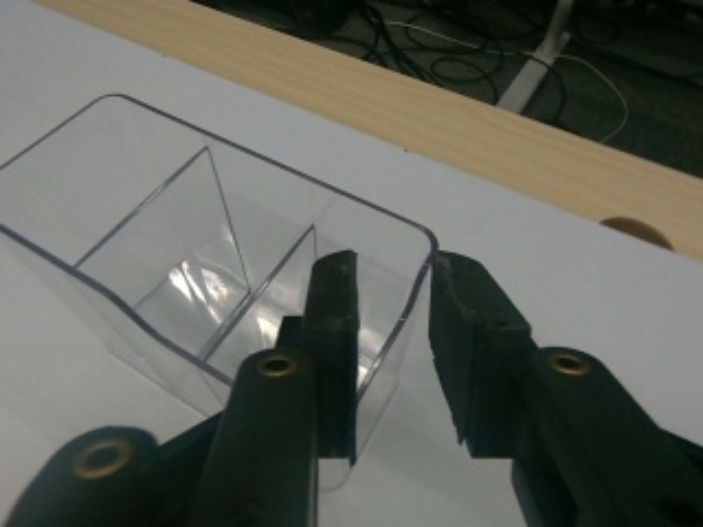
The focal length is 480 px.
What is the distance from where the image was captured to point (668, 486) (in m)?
0.047

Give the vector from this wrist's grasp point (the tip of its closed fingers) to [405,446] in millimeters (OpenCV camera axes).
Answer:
(14, 70, 86)

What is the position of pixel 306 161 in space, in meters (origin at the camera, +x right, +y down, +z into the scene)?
(-0.027, -0.062, 0.292)

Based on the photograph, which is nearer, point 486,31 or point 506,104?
point 506,104

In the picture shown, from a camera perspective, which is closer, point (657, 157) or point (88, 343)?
point (88, 343)

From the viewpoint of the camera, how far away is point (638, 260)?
0.253m

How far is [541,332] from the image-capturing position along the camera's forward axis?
0.750 feet

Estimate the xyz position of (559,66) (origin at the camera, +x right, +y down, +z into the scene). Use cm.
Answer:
(64.1, -60.7, 146.5)

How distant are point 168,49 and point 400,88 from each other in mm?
194

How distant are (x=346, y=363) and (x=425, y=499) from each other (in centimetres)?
14.0

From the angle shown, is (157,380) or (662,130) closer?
(157,380)

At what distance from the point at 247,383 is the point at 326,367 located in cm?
1.4

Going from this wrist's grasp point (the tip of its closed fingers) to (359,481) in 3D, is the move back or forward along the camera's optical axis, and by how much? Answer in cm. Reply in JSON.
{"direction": "forward", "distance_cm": 7.8}

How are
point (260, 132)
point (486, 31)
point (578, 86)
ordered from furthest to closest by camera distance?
point (486, 31), point (578, 86), point (260, 132)

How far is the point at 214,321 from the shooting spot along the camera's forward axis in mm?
219

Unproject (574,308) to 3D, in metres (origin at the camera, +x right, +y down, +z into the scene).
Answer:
(0.111, 0.022, 0.237)

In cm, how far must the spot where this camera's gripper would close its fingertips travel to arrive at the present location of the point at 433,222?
16.1

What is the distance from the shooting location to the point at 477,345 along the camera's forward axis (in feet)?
0.240

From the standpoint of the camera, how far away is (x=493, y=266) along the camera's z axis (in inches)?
9.83

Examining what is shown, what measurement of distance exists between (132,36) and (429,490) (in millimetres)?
411

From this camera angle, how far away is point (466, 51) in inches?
58.80

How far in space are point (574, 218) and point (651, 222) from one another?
6.7cm

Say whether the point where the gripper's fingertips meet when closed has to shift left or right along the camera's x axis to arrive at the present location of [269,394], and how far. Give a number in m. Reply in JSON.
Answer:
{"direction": "left", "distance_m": 0.019}

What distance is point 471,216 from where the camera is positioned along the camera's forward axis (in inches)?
10.61

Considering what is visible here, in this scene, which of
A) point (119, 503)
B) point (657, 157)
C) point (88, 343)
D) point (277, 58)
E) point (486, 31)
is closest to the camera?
point (119, 503)

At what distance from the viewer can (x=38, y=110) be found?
0.315 meters

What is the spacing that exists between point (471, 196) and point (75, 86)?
0.280 metres
